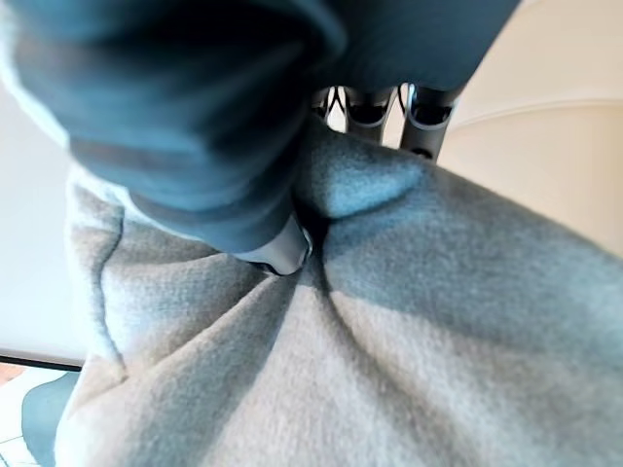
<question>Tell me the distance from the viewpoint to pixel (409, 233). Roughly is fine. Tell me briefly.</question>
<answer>0.08m.</answer>
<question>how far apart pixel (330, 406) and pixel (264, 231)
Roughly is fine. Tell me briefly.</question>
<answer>About 0.04m apart.</answer>
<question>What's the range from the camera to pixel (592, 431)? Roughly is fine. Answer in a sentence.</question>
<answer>It's roughly 0.06m from the lens.</answer>
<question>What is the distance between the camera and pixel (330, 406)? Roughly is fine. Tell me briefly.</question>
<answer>Close to 0.07m.</answer>
